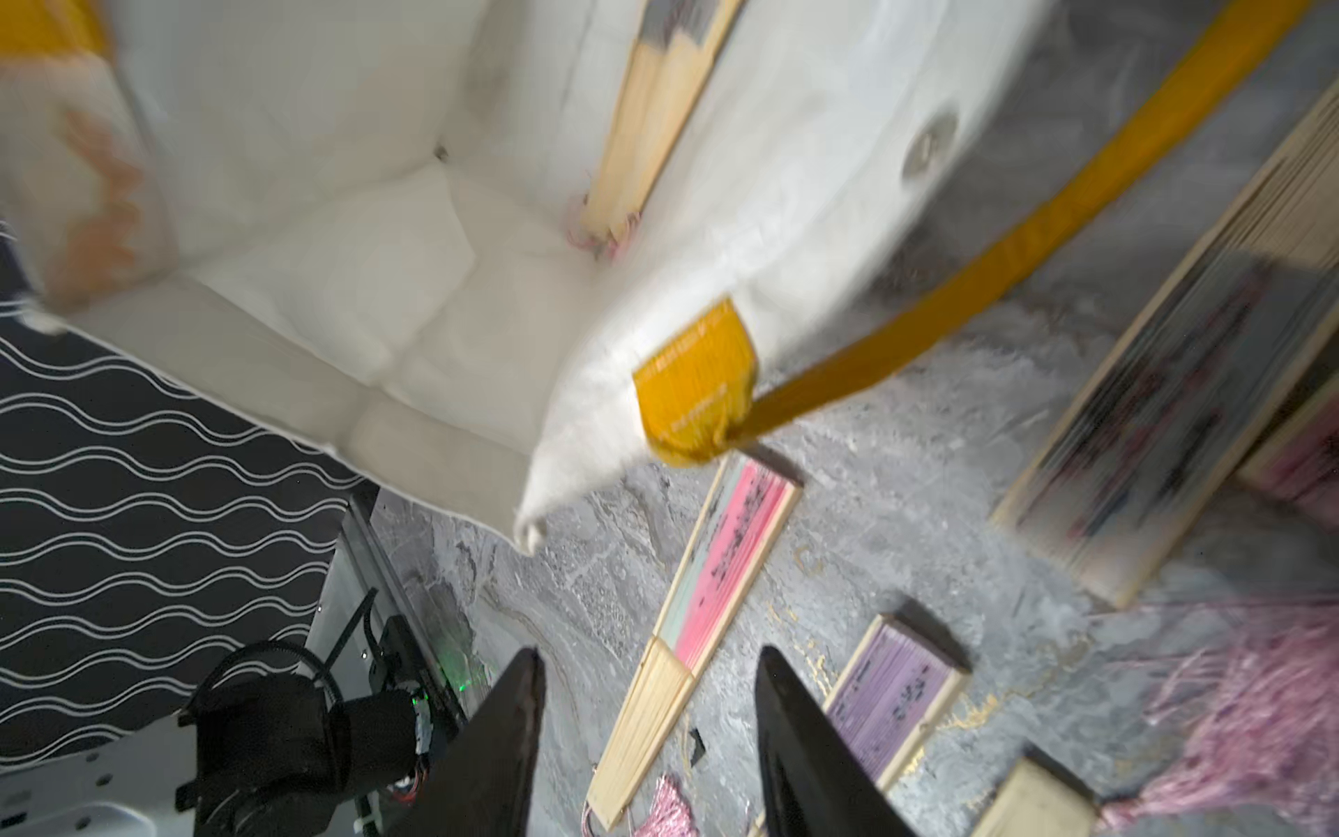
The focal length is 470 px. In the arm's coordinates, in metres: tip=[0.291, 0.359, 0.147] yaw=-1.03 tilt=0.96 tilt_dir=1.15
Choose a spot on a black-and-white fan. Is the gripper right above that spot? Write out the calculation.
Black-and-white fan: pixel (653, 124)
Where the gripper would land: (863, 616)
Offset right in the picture ≈ -0.049 m
Offset up in the picture ≈ 0.207 m
Picture right, in the arm's axes = (cos(yaw), sin(yaw)) = (cos(-1.03), sin(-1.03)) = (0.515, -0.857)
Picture up, in the arm's axes = (-sin(yaw), cos(yaw)) = (0.857, 0.515)
Move = offset right · picture right + offset up · picture up = -0.049 · (0.515, -0.857) + 0.207 · (0.857, 0.515) = (0.152, 0.149) m
Goal = tip + move = (0.291, 0.359) + (0.152, 0.149) = (0.443, 0.508) m
Distance to move = √(0.152² + 0.149²) = 0.213 m
Lined up (within 0.02 m)? 0.213 ≥ 0.02, so no
